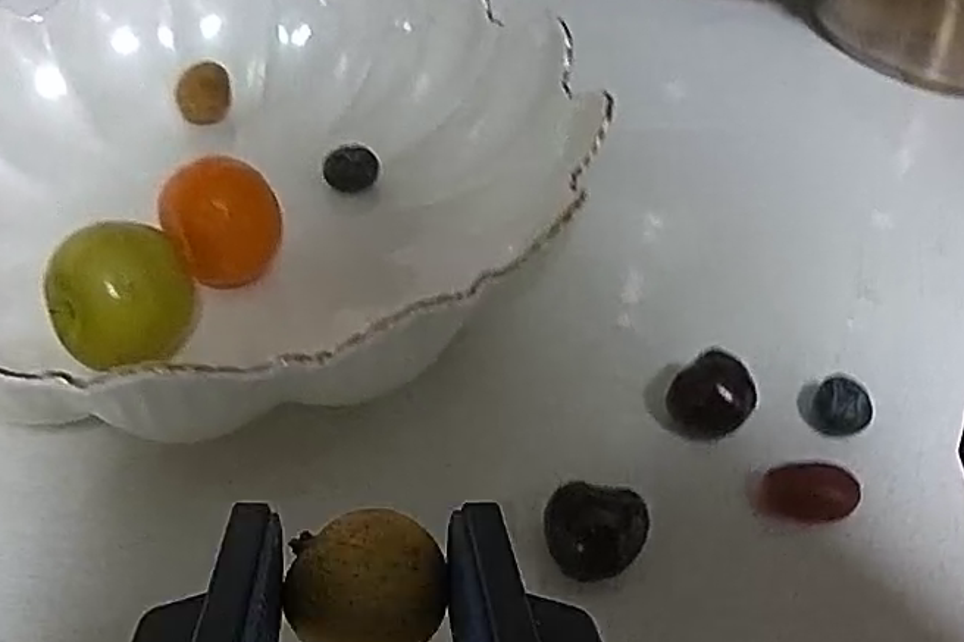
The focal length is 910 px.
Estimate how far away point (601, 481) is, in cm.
26.5
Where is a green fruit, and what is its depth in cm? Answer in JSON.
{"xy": [116, 278], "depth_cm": 26.5}
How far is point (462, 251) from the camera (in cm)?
32.2
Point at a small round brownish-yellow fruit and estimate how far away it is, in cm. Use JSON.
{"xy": [369, 576], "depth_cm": 11.6}
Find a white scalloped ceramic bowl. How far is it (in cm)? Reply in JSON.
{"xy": [43, 125], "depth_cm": 38.1}
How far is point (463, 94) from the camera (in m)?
0.366
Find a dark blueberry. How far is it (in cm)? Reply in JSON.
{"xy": [597, 531], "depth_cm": 22.9}
